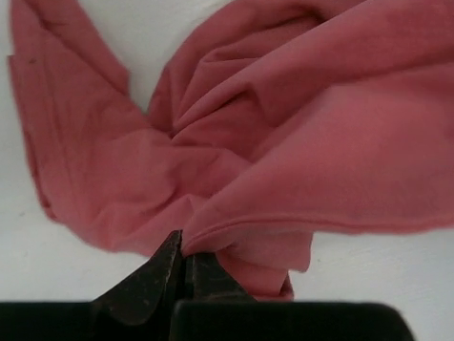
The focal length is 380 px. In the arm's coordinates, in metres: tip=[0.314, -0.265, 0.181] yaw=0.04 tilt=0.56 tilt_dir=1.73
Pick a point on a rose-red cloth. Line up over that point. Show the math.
Rose-red cloth: at (341, 100)
Going straight down, the gripper lands at: (208, 166)
Error right in the picture ≈ 0.070 m
Error up in the picture ≈ 0.050 m
Picture right, in the arm's axes = (cos(yaw), sin(yaw)) = (cos(0.04), sin(0.04)) = (0.999, 0.040)
Picture up, in the arm's axes = (-sin(yaw), cos(yaw)) = (-0.040, 0.999)
Move = error right * picture right + error up * picture up = 0.070 * (0.999, 0.040) + 0.050 * (-0.040, 0.999) = (0.068, 0.053) m
Target = tip + move = (0.314, -0.265) + (0.068, 0.053) = (0.382, -0.212) m
Length of the move = sqrt(0.068^2 + 0.053^2) = 0.086 m
Lined up before moving (within 0.02 m)? 0.086 >= 0.02, so no
